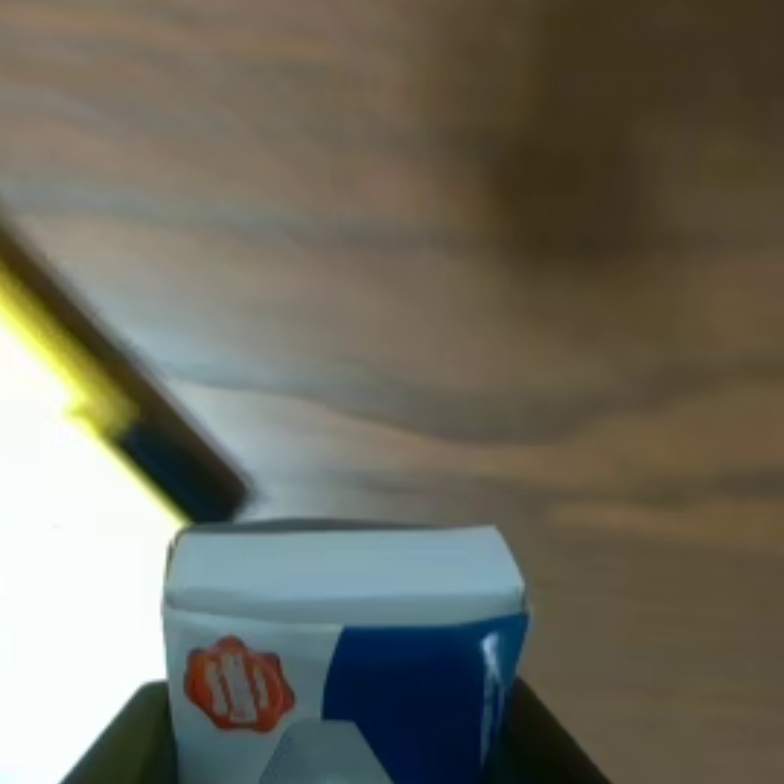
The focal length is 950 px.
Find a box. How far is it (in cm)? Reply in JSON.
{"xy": [348, 628], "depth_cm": 7.5}
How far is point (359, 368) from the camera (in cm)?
18.3
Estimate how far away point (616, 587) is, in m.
0.20
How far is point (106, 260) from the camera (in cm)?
17.8
